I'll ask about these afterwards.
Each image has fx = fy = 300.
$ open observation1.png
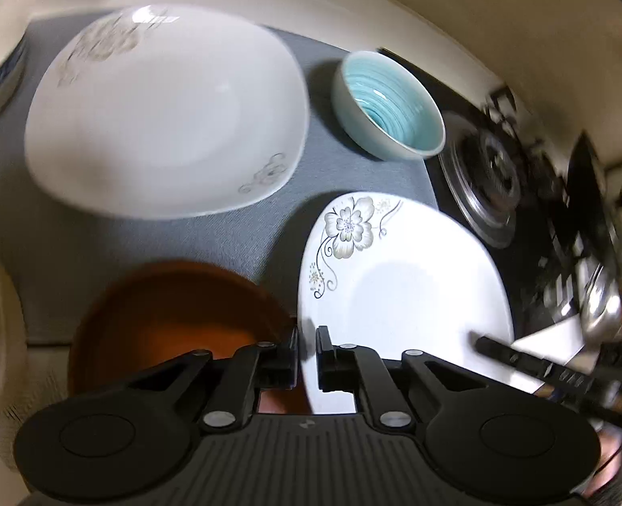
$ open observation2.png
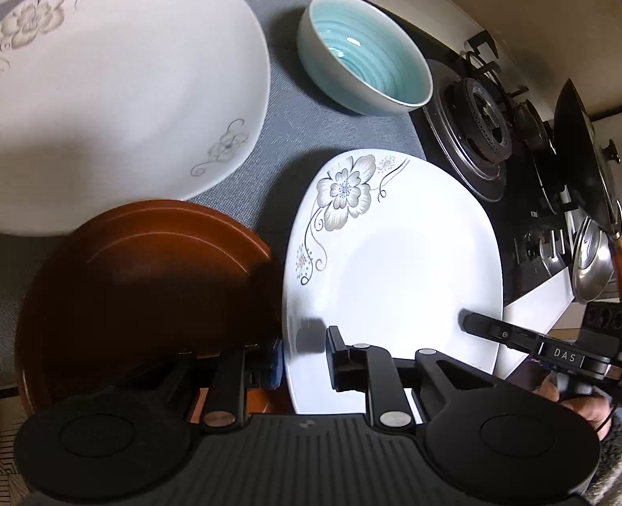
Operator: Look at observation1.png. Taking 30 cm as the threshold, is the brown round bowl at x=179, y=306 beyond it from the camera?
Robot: no
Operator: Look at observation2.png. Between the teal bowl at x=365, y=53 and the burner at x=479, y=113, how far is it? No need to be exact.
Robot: Roughly 15 cm.
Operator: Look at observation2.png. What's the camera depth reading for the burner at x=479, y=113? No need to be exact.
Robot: Close to 27 cm.
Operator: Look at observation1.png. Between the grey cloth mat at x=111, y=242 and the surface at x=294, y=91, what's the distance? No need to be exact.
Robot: Looks like 15 cm.
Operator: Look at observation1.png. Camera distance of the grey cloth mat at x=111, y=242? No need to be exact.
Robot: Looks like 15 cm.
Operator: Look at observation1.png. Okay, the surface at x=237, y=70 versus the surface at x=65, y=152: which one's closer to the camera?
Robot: The surface at x=65, y=152 is nearer the lens.
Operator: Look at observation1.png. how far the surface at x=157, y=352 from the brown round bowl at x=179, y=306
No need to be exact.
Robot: Around 3 cm, point to point.
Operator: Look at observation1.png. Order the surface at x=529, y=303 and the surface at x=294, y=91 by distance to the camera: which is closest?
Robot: The surface at x=294, y=91, I think.
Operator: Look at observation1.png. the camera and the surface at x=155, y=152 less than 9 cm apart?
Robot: no
